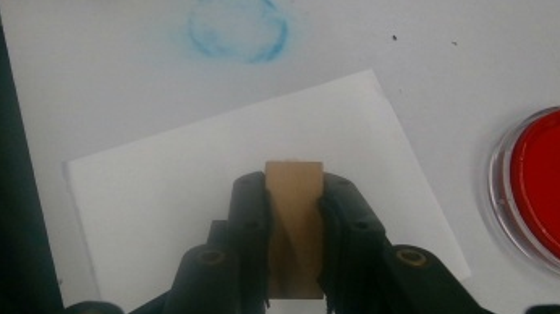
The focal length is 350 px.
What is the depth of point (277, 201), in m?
0.093
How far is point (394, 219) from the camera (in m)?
0.155
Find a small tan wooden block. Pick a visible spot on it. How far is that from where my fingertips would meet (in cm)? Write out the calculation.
Where the fingertips would meet: pixel (289, 213), depth: about 11.2 cm
Small tan wooden block: pixel (293, 178), depth: about 9.3 cm
Forward = object depth - fingertip depth = 9.3 - 11.2 = -1.9 cm
Right of the fingertips: about 0.0 cm
Down from the fingertips: about -1.0 cm
Distance = sqrt(forward^2 + right^2 + down^2) = sqrt((-1.9)^2 + 0.0^2 + (-1.0)^2) = 2.1 cm
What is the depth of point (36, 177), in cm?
14.5
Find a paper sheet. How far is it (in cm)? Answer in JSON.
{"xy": [151, 186], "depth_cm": 14.9}
